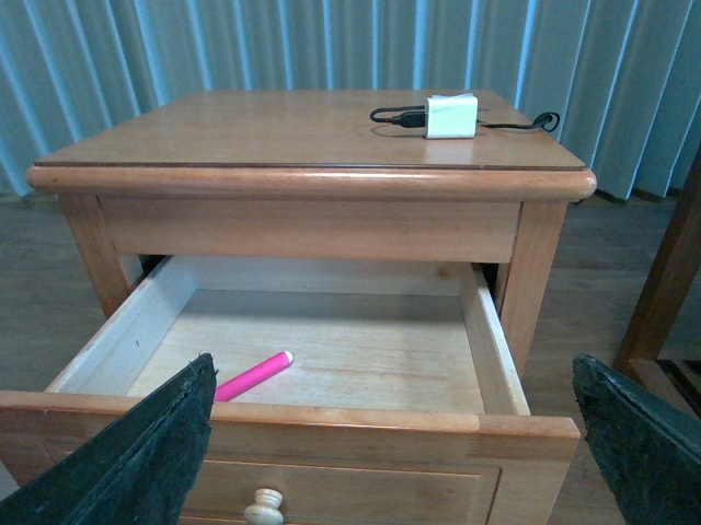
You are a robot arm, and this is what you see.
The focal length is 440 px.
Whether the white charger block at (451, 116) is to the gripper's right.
Yes
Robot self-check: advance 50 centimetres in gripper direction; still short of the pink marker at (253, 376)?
No
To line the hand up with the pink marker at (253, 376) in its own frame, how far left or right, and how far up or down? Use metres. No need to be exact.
To line the gripper up with the pink marker at (253, 376) in its own frame, it should move 0.10 metres left and 0.22 metres down.
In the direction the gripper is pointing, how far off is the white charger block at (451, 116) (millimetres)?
345 millimetres or so.
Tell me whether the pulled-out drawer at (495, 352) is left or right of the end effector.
Right, I think.
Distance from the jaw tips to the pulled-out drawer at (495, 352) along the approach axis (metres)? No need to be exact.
That'd be 0.19 metres.
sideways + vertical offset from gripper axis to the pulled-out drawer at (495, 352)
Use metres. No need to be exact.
It's 0.11 metres right and 0.17 metres down in the gripper's frame.
